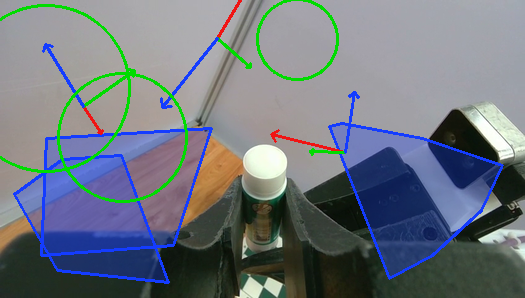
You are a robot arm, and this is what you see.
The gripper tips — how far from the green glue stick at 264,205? around 3.7 centimetres
